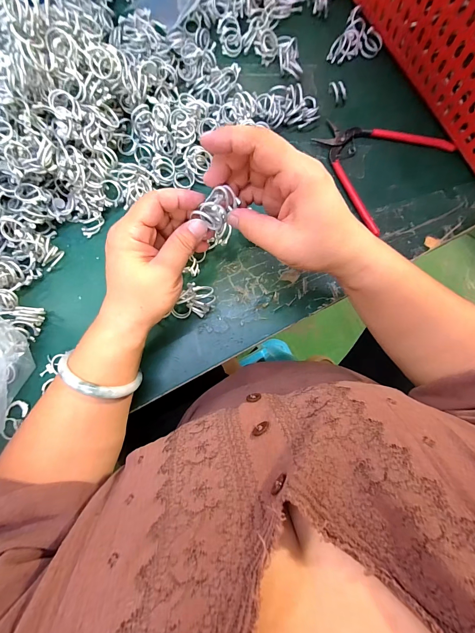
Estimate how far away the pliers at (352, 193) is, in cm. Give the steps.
Edges: (452, 143), (372, 233)
True size across the view ≈ 14.3 cm
Size in pixels = √((452 − 372)² + (233 − 143)²) = 120 px
Focal length ≈ 290 px
Depth = focal length × true size ÷ size in pixels = 290 × 14.3 ÷ 120 = 34.6 cm
